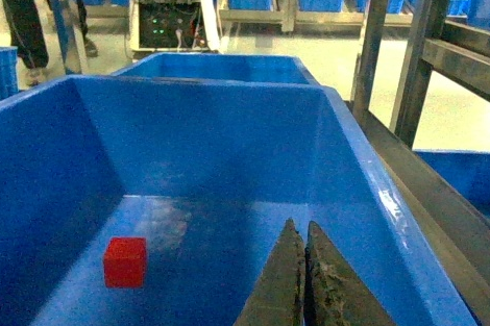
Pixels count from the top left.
the block width, estimated: 4.0 cm
the block depth from viewpoint: 40.1 cm
